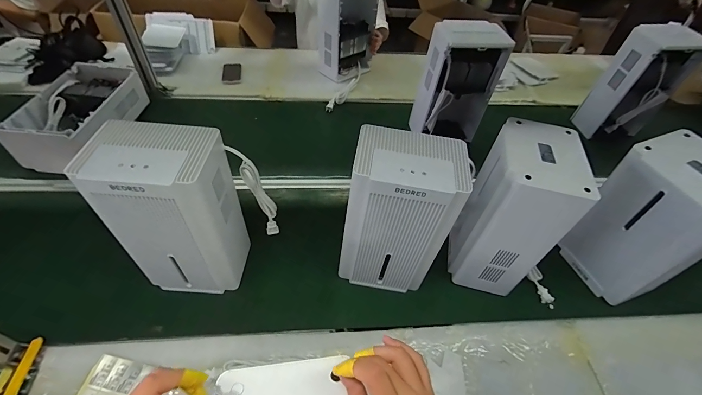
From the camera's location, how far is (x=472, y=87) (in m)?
1.008

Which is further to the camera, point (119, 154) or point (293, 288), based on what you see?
point (293, 288)

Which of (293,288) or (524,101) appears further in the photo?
(524,101)

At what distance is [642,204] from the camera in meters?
0.638

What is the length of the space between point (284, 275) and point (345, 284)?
0.605 feet

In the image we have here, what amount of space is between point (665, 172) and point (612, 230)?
0.166 metres

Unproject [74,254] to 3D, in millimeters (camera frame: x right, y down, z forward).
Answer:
(-556, 114, 670)

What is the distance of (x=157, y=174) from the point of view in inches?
19.40

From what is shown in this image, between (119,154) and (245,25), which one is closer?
(119,154)

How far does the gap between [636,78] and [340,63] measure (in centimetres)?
97.5

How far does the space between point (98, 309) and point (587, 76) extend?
189.3 centimetres

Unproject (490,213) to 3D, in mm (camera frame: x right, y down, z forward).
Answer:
(263, 30, 628)

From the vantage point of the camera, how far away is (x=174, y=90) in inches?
46.96

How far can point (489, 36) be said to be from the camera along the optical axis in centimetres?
88.3

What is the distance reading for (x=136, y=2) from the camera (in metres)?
1.614

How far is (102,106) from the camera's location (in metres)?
0.935

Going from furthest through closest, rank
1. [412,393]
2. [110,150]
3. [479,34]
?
[479,34], [110,150], [412,393]

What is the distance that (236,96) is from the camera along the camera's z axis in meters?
1.215

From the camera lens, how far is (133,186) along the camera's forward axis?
1.595ft

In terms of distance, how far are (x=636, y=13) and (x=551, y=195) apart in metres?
1.857

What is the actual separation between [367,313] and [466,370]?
31.7 cm

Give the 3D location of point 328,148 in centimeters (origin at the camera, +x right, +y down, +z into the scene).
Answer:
(-7.2, -15.8, 107.1)

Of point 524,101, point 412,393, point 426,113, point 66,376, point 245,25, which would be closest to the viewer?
point 412,393
